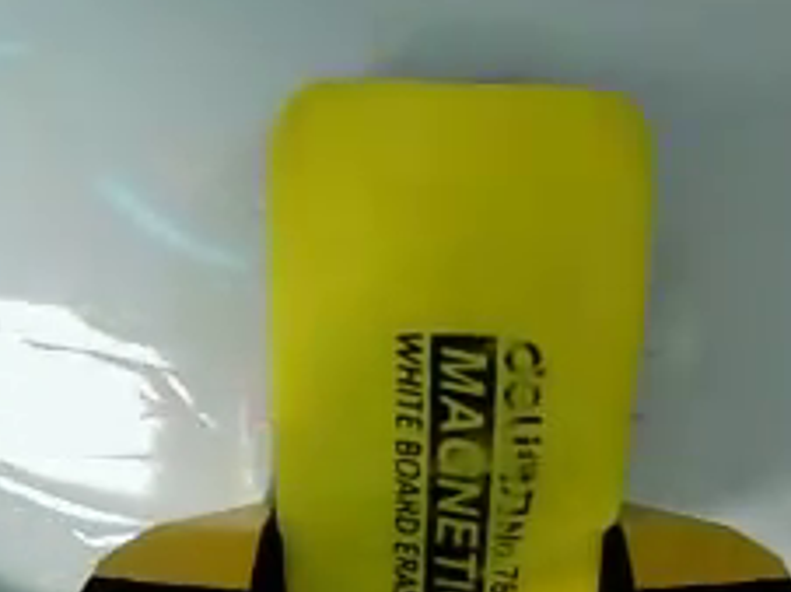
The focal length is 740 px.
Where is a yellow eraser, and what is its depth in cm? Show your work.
Pixel: (456, 229)
Opposite edges: (274, 423), (628, 423)
Span in the image = 628 − 274 = 354 px
Real span ≈ 4.4 cm
Depth = focal length × real span / span in the image = 740 × 4.4 / 354 = 9.2 cm
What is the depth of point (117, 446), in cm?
11.7
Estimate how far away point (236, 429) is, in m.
0.118
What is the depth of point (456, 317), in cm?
8.7
